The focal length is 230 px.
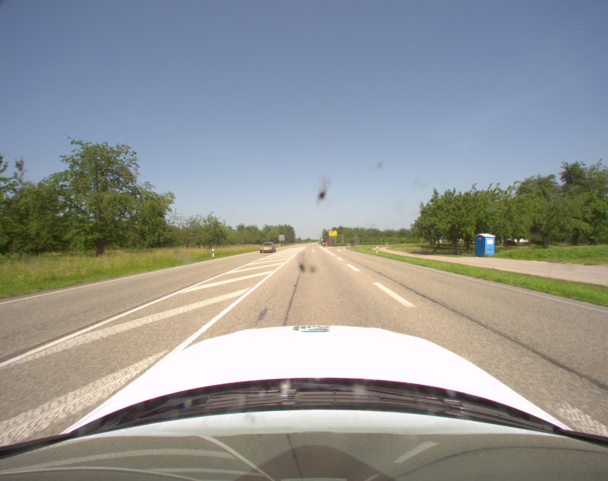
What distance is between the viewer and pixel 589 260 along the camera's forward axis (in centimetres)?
1489

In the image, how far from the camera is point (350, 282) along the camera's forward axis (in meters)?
8.10

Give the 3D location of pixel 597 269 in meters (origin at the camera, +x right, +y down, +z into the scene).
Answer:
(15.70, 1.60, 12.36)

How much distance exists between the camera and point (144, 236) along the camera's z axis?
110 ft

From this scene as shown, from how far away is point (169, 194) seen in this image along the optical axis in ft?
73.9

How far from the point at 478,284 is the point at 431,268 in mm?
4305

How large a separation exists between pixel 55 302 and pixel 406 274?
455 inches

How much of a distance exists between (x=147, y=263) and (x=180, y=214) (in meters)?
22.9

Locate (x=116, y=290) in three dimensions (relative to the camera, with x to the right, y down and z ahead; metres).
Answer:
(-6.25, 1.65, 7.40)

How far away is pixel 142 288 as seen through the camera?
772cm

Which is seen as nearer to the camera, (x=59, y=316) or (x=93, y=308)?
(x=59, y=316)

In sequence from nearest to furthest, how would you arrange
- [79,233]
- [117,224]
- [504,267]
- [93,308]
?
1. [93,308]
2. [504,267]
3. [79,233]
4. [117,224]

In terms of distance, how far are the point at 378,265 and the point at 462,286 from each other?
20.7ft

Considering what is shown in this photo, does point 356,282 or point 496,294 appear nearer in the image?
point 496,294

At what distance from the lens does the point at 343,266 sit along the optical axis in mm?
13196

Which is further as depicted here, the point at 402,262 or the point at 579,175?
the point at 579,175

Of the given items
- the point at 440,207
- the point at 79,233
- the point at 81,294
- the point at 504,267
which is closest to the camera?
the point at 81,294

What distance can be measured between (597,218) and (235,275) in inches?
1995

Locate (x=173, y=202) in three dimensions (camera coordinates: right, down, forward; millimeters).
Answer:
(-13321, -3580, 22475)

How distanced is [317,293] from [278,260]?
12014 millimetres

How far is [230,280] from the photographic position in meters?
8.87

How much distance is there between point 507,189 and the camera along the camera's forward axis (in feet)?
93.3

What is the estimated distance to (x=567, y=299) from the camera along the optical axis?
5440mm
